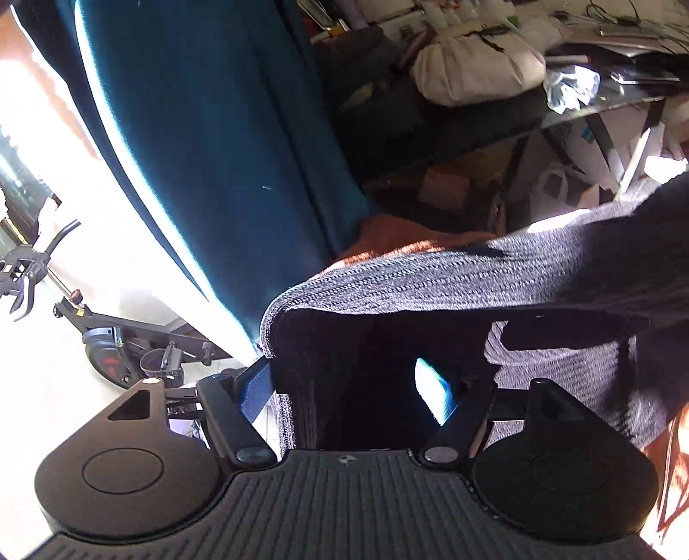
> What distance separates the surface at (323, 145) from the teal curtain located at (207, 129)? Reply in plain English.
The teal curtain located at (207, 129) lies at a distance from the surface at (323, 145) of about 13.6 centimeters.
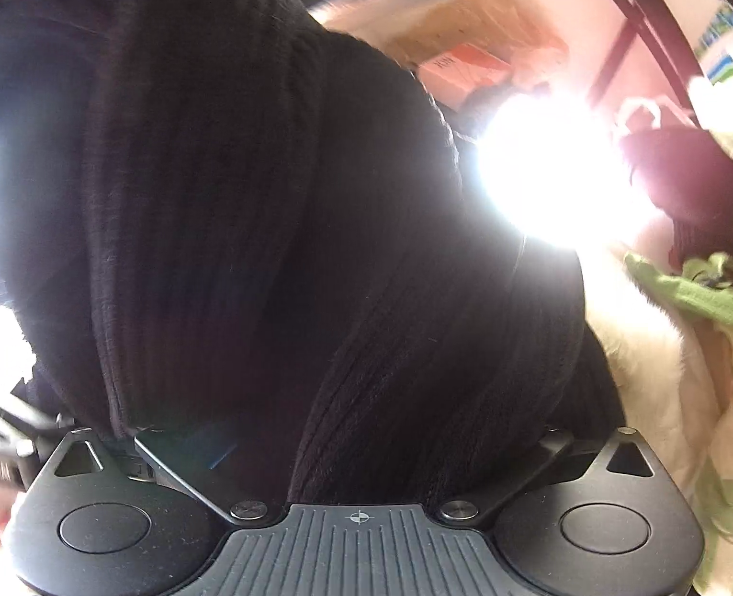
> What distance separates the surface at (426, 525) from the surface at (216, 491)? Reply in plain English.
The surface at (216, 491) lies at a distance from the surface at (426, 525) of about 4.0 centimeters.
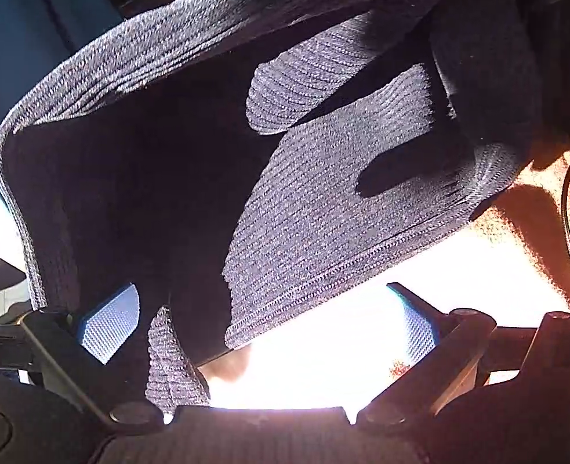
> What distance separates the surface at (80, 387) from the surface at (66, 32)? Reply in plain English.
The surface at (66, 32) lies at a distance from the surface at (80, 387) of about 37.9 centimeters.
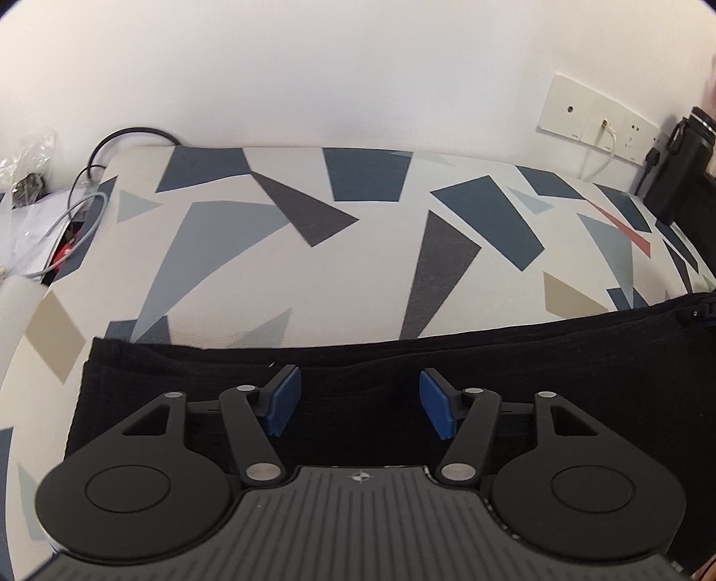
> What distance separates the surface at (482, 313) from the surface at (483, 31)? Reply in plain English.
The surface at (483, 31) lies at a distance from the surface at (482, 313) of about 32.8 centimeters.
